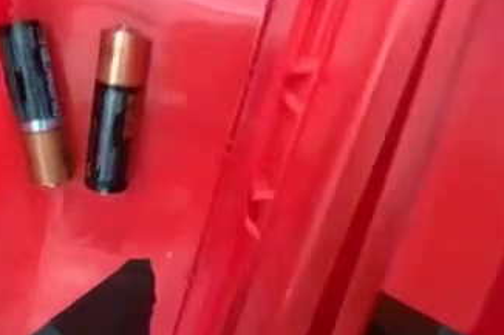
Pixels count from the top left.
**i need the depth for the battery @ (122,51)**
137 millimeters or so.

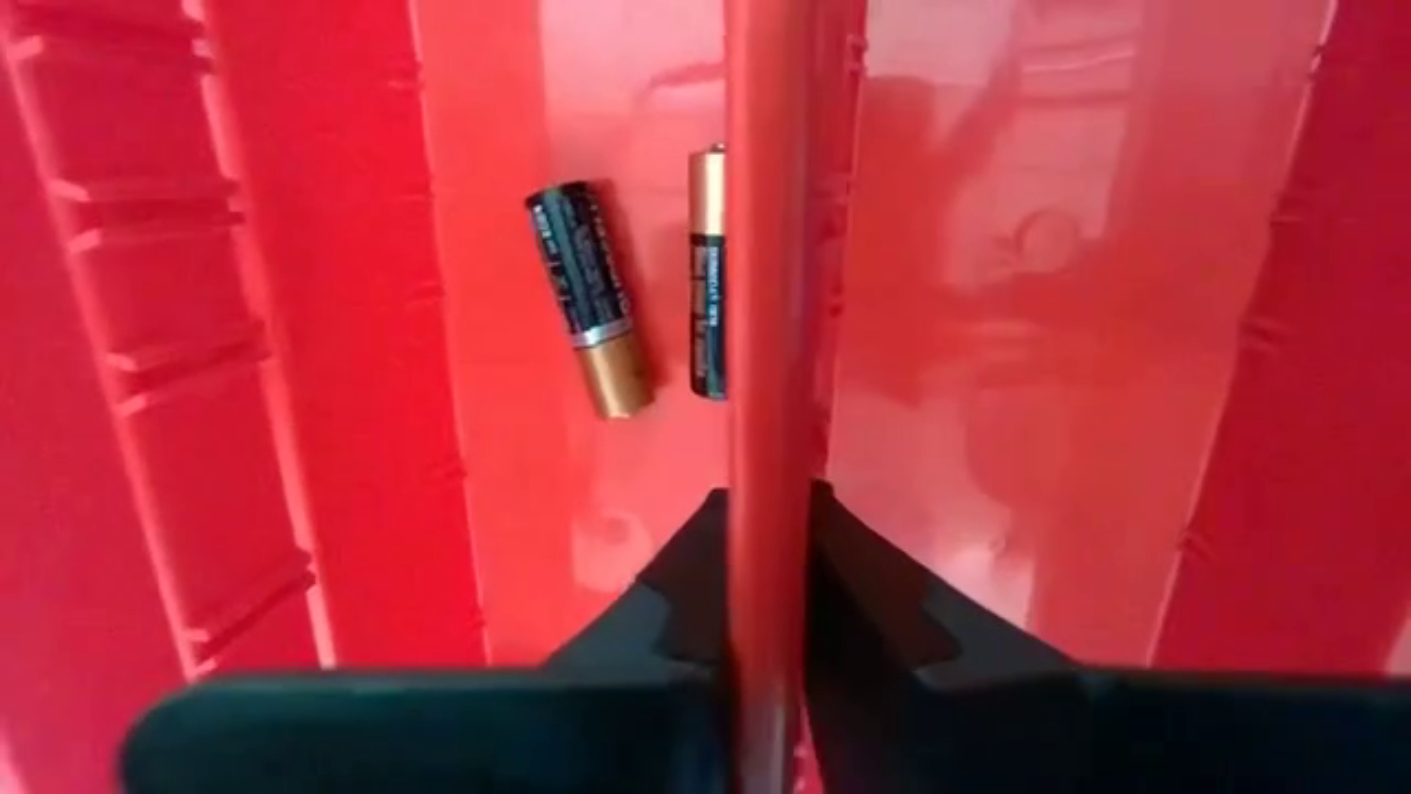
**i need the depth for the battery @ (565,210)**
147 millimeters or so.

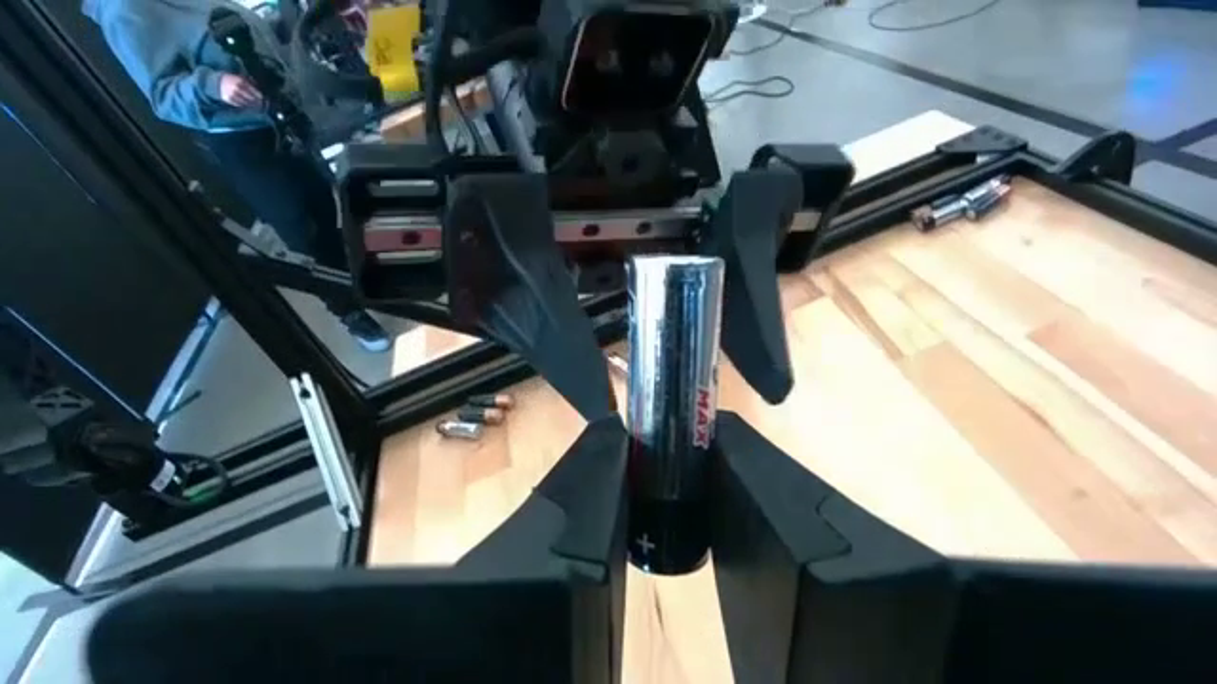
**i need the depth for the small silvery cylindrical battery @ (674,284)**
88 millimeters or so.

